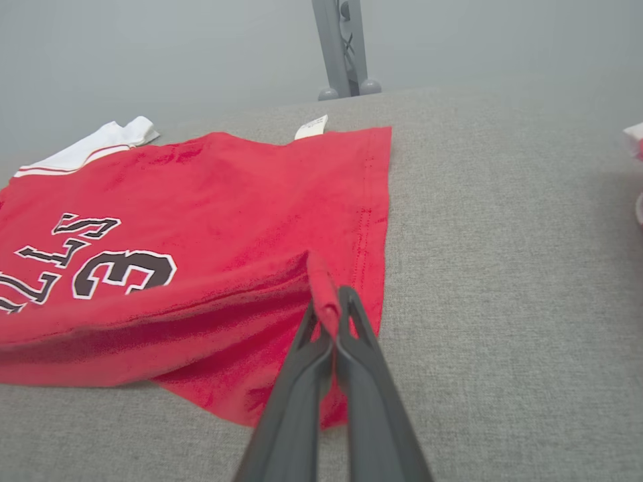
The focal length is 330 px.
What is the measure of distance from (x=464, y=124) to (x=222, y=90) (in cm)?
51.8

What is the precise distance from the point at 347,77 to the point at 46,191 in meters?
0.50

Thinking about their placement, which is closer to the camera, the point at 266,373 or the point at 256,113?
the point at 266,373

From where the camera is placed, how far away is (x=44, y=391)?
194 mm

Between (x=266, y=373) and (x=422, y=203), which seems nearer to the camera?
(x=266, y=373)

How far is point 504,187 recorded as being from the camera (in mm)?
222

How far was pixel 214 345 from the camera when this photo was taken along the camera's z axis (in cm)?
16.8

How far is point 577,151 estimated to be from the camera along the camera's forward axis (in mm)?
232

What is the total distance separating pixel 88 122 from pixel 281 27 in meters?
0.47

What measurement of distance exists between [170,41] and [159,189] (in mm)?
443

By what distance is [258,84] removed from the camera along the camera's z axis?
0.64m

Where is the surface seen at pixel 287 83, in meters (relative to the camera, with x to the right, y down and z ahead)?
(-0.064, -0.290, 0.630)

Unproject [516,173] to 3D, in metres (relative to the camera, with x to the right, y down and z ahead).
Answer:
(0.136, -0.048, 0.229)

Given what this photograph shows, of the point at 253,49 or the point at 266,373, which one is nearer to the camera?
the point at 266,373

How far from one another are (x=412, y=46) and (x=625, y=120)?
1.330 ft

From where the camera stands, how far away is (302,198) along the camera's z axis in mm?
234

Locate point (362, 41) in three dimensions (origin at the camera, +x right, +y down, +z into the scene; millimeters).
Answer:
(68, -333, 572)

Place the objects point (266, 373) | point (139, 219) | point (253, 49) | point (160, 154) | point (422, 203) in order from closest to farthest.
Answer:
point (266, 373) → point (422, 203) → point (139, 219) → point (160, 154) → point (253, 49)

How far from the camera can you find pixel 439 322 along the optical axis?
17.2 centimetres

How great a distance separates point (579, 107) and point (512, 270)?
0.586 feet

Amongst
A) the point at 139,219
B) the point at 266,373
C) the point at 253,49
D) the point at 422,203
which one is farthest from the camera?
the point at 253,49

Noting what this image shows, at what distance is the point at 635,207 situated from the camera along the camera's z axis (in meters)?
0.19

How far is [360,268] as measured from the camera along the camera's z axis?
0.20 metres
